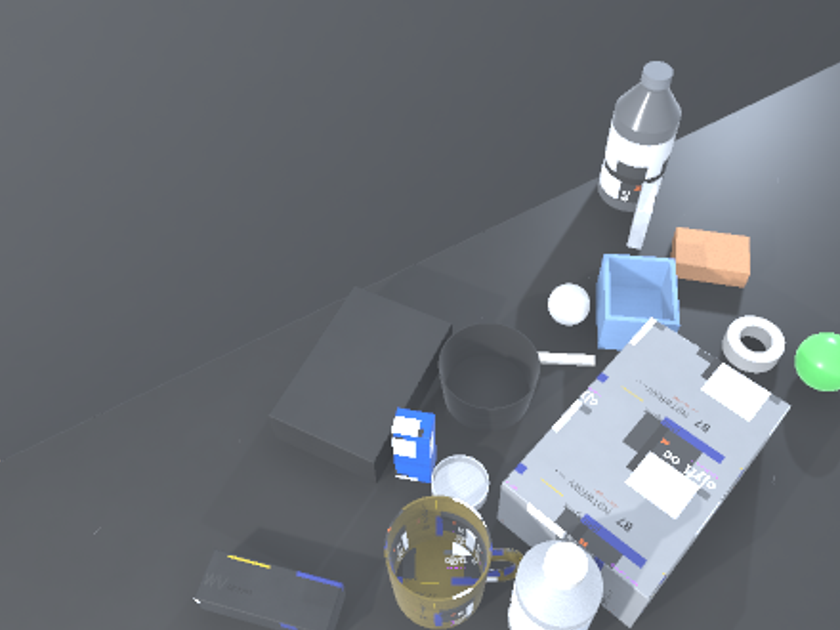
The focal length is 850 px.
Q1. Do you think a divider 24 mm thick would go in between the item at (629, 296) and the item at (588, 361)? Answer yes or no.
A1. No

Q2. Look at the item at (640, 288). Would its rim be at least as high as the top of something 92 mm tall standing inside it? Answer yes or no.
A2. No

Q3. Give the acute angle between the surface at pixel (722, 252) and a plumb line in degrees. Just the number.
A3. 90

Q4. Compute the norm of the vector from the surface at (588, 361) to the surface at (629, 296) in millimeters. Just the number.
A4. 95

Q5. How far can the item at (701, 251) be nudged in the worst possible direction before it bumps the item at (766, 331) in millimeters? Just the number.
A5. 51

